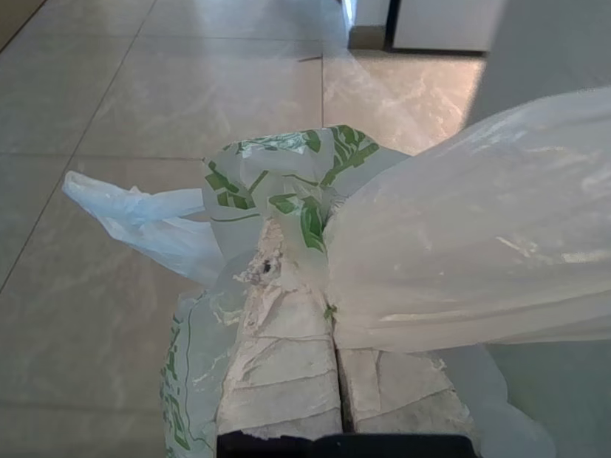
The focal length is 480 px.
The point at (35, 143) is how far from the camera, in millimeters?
1158 millimeters
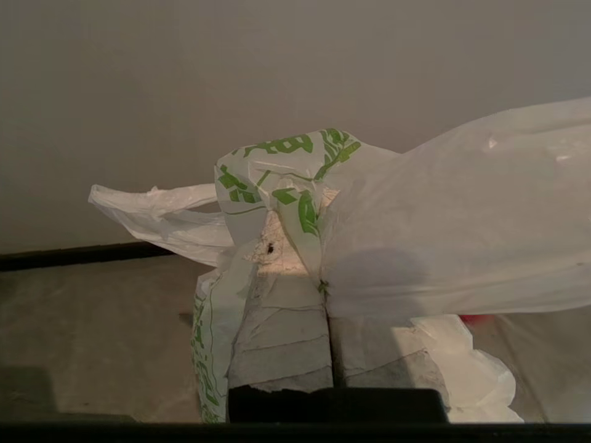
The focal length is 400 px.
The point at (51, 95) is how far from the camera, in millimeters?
586 millimeters
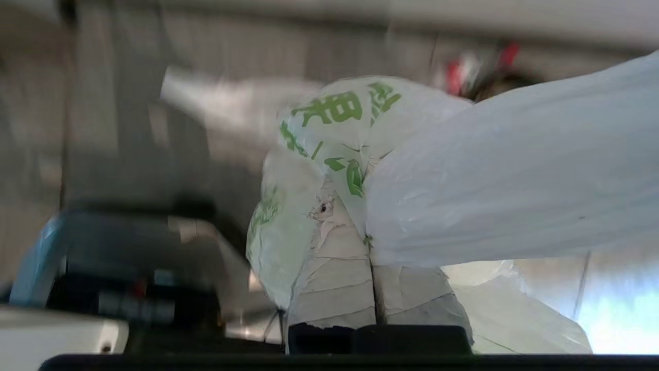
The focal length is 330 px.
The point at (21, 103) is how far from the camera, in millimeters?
783 millimeters
